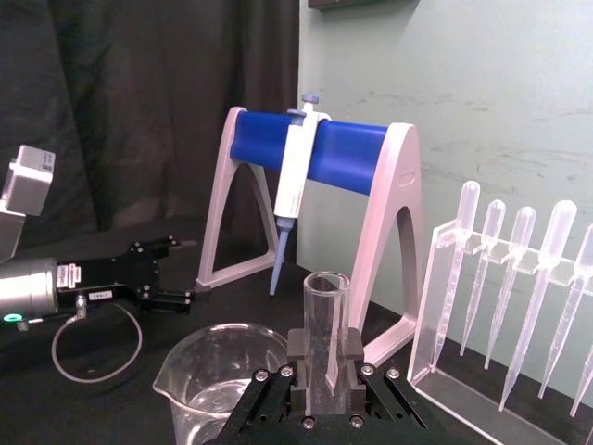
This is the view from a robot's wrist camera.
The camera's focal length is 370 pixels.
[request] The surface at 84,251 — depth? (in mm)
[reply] 694 millimetres, roughly.
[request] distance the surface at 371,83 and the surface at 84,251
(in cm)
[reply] Roughly 68.2 centimetres.
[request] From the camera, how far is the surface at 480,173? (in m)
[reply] About 0.686 metres.
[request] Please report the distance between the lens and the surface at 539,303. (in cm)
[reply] It's 30.0 centimetres away.
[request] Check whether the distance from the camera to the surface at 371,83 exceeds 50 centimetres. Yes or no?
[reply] Yes.
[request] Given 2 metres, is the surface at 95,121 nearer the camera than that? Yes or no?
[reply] Yes.
